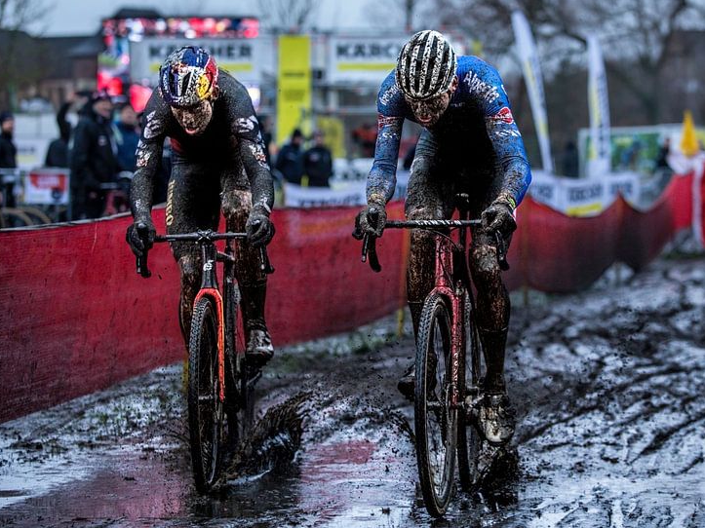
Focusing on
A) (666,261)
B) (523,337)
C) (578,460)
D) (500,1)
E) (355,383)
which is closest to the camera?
(578,460)

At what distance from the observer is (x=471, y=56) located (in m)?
6.41

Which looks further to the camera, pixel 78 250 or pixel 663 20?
pixel 663 20

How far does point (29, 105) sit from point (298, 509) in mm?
35499

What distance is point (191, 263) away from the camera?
6.41 meters

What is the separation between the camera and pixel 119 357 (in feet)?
26.6

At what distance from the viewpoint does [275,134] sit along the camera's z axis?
88.3ft

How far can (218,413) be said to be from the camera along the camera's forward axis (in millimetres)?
6043

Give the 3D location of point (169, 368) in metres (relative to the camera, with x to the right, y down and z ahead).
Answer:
(-1.27, 0.73, 8.91)

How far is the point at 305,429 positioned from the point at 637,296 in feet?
30.5

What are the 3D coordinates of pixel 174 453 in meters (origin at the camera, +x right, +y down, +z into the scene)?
(-0.95, 1.01, 6.81)

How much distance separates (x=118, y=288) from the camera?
319 inches

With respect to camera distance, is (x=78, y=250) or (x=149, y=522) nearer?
(x=149, y=522)

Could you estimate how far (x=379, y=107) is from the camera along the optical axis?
6.18m

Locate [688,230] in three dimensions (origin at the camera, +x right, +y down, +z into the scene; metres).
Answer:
(6.62, -0.66, 25.13)

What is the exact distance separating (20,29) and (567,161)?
540 inches

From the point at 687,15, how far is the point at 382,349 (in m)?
48.0

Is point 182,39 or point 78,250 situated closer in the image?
point 78,250

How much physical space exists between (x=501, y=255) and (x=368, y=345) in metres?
5.44

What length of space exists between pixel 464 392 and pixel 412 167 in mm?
1178

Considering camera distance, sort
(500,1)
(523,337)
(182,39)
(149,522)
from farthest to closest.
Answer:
(500,1)
(182,39)
(523,337)
(149,522)

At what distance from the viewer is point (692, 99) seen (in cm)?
7582

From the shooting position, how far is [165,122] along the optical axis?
21.1ft
